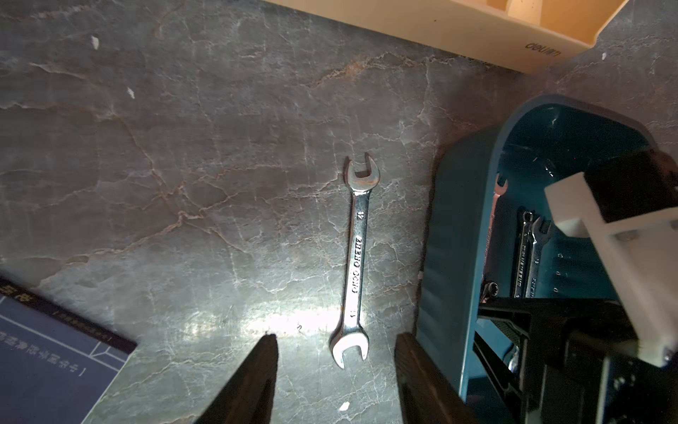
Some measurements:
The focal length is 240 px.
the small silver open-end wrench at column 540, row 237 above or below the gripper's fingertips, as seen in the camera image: above
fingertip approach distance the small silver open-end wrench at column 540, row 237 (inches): 5.0
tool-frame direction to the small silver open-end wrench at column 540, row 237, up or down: down
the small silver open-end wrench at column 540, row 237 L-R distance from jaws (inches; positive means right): 7.6
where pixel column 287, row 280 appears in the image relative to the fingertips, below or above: above
